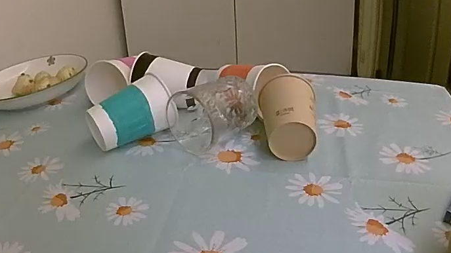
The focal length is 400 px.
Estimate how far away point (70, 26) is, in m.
1.379
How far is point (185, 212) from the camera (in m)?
0.369
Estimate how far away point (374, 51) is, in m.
1.320
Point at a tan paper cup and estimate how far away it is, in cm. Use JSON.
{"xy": [286, 97], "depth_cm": 41.9}
